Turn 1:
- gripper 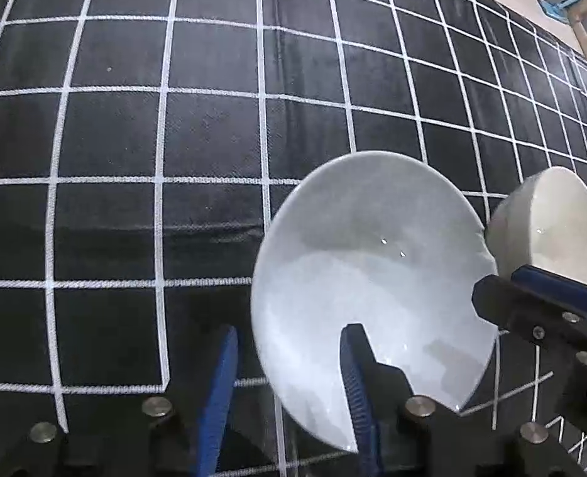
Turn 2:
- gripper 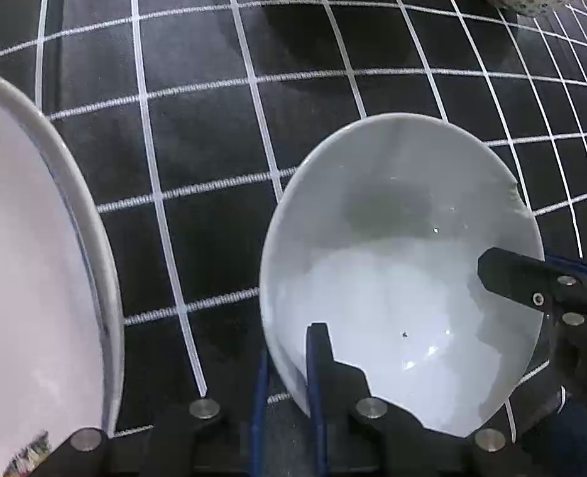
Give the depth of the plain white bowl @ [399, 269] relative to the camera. ~166 millimeters.
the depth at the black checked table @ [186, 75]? ~161 millimeters.
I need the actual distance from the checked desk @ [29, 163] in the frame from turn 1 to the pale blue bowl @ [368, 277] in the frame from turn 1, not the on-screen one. ~165 millimeters.
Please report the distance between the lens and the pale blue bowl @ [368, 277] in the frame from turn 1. ~181 millimeters.
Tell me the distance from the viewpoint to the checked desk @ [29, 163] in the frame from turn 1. ~137 millimeters.
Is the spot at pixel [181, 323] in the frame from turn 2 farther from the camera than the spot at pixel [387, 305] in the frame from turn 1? No.
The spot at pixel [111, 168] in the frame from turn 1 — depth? ~152 millimeters.
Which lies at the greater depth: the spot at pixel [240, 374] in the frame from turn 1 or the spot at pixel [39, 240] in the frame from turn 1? The spot at pixel [240, 374] in the frame from turn 1.
